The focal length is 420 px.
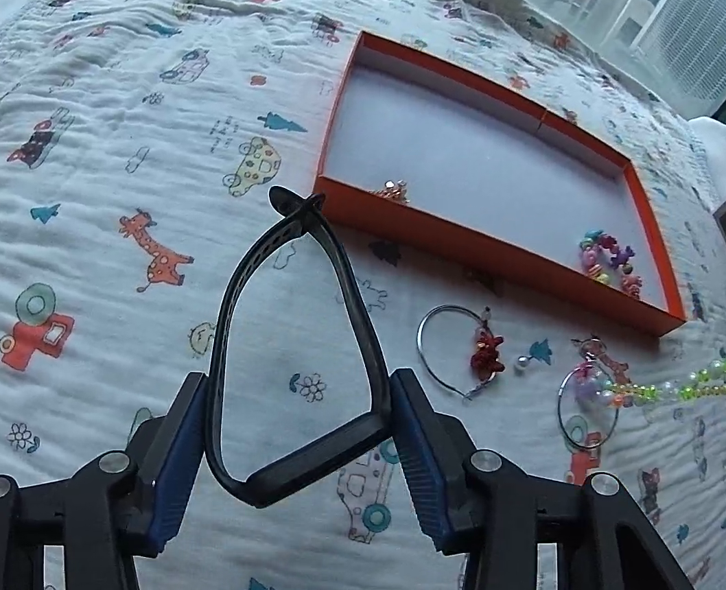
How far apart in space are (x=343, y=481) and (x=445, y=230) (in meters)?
0.135

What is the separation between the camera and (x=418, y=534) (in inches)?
6.50

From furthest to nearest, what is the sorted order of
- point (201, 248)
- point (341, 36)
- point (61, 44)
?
point (341, 36) > point (61, 44) > point (201, 248)

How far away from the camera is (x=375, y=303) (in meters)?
0.215

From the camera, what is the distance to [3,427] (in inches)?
4.85

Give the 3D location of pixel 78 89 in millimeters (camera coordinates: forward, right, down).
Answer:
(220, -196, -145)

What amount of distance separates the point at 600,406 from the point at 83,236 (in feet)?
1.035

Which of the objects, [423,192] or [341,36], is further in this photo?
[341,36]

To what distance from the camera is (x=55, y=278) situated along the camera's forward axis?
0.532ft

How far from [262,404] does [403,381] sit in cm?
8.1

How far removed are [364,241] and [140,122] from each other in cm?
16.1

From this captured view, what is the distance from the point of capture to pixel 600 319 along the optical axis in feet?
0.887

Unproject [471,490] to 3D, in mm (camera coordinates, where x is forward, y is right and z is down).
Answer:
(79, 24, 40)

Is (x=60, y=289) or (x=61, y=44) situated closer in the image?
(x=60, y=289)

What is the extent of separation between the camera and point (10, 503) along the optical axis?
5.3cm

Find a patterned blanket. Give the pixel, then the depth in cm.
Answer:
[60,136], 19.9 cm

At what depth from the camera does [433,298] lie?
0.750ft

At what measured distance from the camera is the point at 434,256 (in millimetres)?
244
